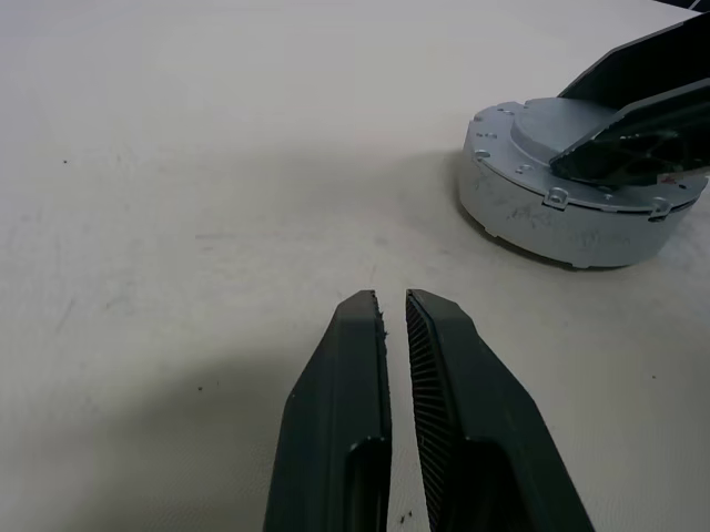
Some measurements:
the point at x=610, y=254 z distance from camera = 164mm
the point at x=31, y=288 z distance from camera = 141mm
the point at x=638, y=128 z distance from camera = 139mm
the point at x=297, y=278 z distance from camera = 154mm
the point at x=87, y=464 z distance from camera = 102mm
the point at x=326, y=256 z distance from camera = 164mm
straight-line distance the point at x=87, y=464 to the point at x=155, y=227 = 91mm
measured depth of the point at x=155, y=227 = 167mm
